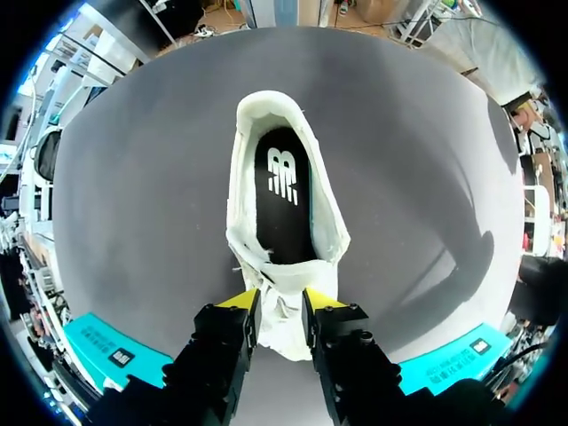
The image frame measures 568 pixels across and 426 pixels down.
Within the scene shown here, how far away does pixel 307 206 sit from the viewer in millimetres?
187

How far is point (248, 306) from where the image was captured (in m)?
0.092

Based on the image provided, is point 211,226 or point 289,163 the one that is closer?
point 289,163

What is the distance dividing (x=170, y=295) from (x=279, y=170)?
0.833 ft

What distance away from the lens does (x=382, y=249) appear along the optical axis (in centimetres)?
22.3

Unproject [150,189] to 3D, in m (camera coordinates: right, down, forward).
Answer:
(-0.207, -0.044, 0.240)

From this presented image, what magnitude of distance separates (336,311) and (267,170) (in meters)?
0.146

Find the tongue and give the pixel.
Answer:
[282,290]

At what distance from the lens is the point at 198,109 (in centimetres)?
23.1

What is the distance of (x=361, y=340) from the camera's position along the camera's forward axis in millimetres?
65

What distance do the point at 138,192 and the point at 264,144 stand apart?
231 mm

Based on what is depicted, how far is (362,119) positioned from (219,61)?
25.5 cm

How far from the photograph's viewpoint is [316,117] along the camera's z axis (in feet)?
0.727

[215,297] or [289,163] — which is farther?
[215,297]

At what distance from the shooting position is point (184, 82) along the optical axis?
0.755ft

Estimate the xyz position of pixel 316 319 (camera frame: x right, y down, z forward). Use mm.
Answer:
(16, 49, 80)

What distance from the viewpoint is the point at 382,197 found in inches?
8.68

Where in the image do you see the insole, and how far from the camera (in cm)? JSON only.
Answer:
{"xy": [285, 204], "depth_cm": 18.9}
